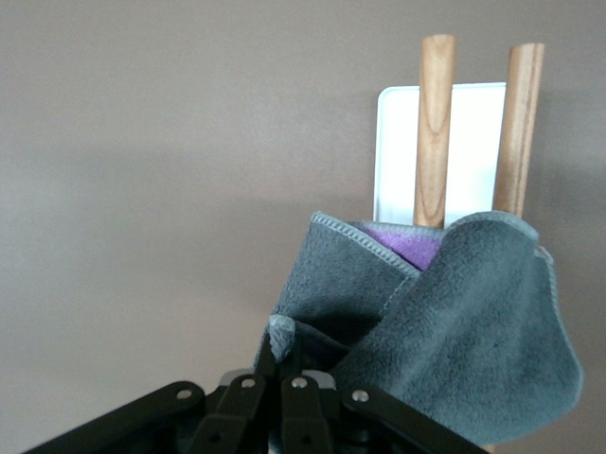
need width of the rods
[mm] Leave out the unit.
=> 13
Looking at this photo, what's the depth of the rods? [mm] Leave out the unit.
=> 165
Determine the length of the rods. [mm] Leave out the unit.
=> 85
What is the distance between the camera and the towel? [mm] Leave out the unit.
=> 169
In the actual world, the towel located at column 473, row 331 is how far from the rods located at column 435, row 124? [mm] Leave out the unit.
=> 97
